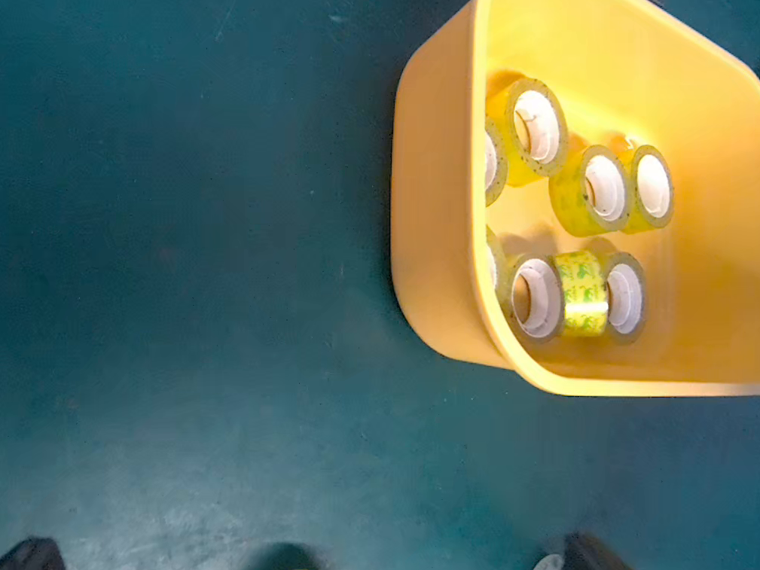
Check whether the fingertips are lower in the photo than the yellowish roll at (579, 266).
Yes.
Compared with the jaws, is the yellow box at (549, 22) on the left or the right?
The answer is right.
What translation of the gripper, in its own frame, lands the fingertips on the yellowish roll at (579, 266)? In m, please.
You'd move 0.124 m to the right, 0.025 m down and 0.143 m forward.
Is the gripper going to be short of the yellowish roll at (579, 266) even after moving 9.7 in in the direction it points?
No.
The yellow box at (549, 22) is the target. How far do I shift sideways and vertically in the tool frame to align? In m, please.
To line the gripper up with the yellow box at (549, 22) in its own frame, it should move 0.109 m to the right and 0.070 m up.
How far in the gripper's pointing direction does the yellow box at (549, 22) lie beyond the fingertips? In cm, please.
18.7 cm.
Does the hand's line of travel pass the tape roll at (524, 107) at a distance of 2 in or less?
No.
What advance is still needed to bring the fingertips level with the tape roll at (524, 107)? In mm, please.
195 mm along the approach axis.
